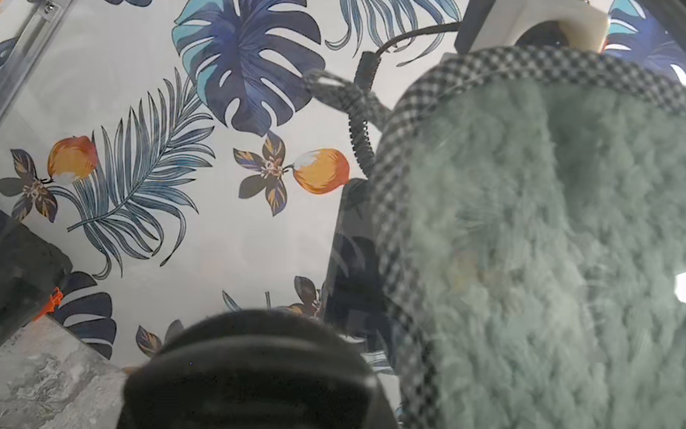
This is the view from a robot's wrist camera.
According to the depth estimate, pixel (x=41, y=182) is 69.5 cm from the camera.
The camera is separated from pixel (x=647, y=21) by 11.6 cm.
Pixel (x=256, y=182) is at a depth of 73.8 cm.
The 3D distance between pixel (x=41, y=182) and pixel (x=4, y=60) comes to 17.9 cm.
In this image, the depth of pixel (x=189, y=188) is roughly 72.9 cm.
